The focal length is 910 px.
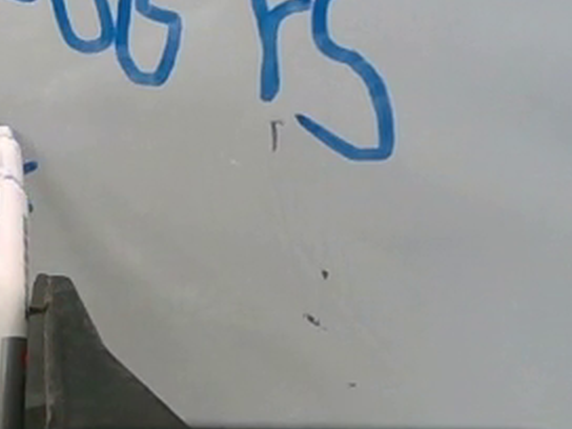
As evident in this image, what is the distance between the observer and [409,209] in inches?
8.00

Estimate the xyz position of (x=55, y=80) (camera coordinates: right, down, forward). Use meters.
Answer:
(-0.051, -0.030, 0.198)

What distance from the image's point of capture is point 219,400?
9.49 inches

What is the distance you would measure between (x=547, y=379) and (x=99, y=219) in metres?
0.106

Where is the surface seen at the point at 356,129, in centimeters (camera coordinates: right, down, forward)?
(1.3, -1.7, 19.4)

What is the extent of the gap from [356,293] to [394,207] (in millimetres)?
25

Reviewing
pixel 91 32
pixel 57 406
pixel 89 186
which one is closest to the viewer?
pixel 57 406

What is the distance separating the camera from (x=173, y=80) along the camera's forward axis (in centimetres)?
19.4

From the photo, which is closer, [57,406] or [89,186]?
[57,406]

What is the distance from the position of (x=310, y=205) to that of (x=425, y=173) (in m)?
0.025

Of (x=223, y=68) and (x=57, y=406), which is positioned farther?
(x=223, y=68)

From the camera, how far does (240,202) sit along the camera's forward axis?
0.682 ft

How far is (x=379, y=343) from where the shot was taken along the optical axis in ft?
0.733

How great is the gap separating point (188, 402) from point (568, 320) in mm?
93

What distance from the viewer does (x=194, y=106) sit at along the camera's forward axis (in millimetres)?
196

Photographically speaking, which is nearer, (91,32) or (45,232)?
(91,32)

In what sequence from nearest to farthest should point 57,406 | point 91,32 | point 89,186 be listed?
point 57,406
point 91,32
point 89,186

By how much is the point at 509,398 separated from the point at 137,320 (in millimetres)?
87

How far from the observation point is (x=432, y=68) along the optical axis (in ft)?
0.608

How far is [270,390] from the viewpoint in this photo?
0.775ft

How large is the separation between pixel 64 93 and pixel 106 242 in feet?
0.131

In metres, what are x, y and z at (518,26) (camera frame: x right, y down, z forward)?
(0.040, -0.034, 0.179)

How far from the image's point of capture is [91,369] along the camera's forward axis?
0.097 metres
